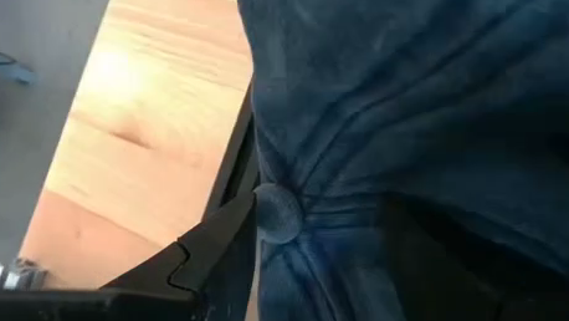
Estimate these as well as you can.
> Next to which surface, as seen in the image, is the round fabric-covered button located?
The light wooden surface
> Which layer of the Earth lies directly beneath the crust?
The mantle
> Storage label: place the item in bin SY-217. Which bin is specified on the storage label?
SY-217
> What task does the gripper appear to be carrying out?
Handling a fabric item, possibly a cap
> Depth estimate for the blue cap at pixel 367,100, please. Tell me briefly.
10.4 cm.
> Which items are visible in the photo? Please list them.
Dark blue fabric item with a button, wooden surface, black gripper fingers
